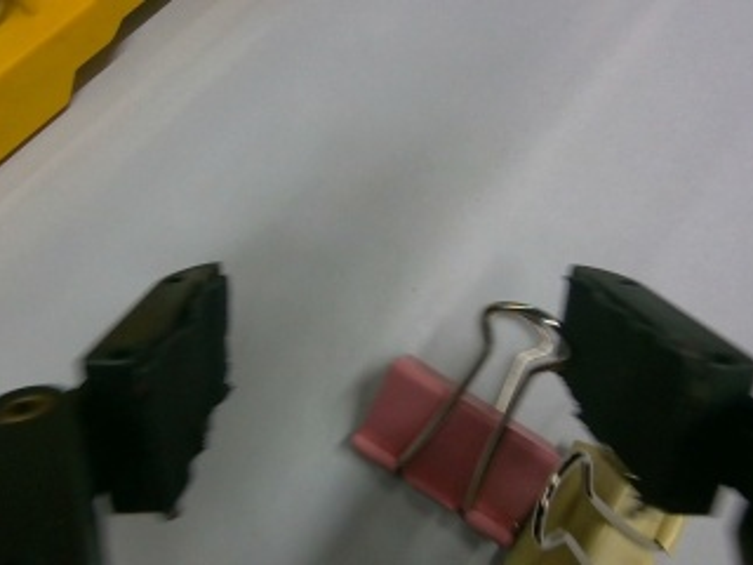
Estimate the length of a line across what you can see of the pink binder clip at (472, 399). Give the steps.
Physical size ≈ 3.9 cm
Edges: (399, 357), (548, 443)
Size in pixels = √((548 - 399)² + (443 - 357)²) = 172 px
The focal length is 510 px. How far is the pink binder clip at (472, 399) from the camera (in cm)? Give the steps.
Depth = focal length · physical size / size in pixels = 510 · 3.9 / 172 = 11.6 cm
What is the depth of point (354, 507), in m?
0.126
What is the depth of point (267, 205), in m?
0.156
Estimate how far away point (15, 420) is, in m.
0.062
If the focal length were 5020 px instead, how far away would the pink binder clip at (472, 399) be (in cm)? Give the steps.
Depth = focal length · physical size / size in pixels = 5020 · 3.9 / 172 = 113.8 cm
